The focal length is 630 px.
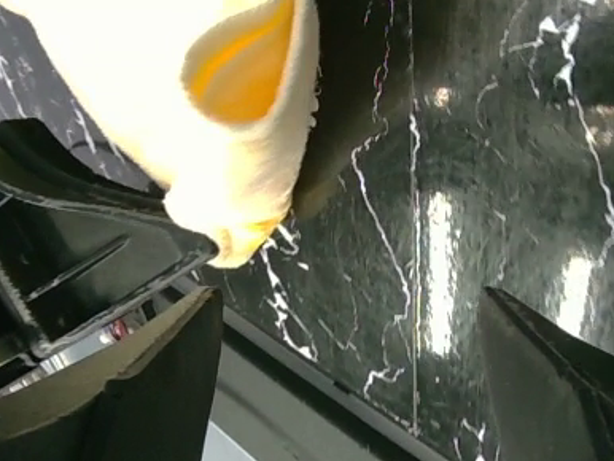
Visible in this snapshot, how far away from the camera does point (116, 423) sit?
0.283 feet

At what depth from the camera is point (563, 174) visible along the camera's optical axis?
0.480ft

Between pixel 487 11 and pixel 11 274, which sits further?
pixel 11 274

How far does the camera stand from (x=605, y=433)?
74 mm

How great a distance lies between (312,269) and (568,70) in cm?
14.9

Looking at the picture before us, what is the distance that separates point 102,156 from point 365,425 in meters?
0.213

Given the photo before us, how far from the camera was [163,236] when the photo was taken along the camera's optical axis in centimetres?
24.2

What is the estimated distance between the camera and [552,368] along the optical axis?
0.093m

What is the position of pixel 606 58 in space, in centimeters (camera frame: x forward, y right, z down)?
(12.4, 6.2, -3.6)

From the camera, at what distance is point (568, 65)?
131mm

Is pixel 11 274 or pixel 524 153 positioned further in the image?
pixel 11 274

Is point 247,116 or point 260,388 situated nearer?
point 247,116

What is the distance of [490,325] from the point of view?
13.4 centimetres

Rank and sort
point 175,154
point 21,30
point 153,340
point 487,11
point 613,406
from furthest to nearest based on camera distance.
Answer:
point 21,30
point 175,154
point 487,11
point 153,340
point 613,406

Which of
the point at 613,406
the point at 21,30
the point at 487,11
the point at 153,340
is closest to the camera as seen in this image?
the point at 613,406

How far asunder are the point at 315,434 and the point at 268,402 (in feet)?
0.139

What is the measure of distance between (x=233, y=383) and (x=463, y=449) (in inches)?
7.65

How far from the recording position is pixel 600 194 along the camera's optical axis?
14.2cm

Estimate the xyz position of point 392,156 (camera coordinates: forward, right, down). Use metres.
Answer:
(0.189, 0.026, -0.023)

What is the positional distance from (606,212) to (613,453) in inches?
3.37

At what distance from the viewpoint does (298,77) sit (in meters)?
0.176

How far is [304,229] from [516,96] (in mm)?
120

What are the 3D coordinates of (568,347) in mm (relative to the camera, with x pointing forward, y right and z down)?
(100, 43, 19)
